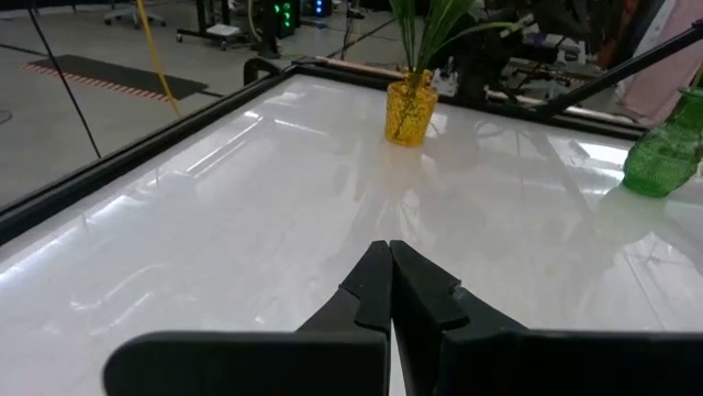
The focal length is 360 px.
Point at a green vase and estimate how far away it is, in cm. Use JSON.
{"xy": [665, 154], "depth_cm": 44.5}
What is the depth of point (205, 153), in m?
0.446
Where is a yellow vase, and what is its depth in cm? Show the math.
Location: (411, 102)
Edges: (409, 145), (413, 74)
Span in the image = √((413 − 409)² + (145 − 74)²) = 71 px
Actual span ≈ 10.0 cm
Distance from the camera = focal length × actual span / span in the image = 360 × 10.0 / 71 = 50.7 cm
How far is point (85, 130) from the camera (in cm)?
227.8
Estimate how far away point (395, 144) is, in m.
0.528
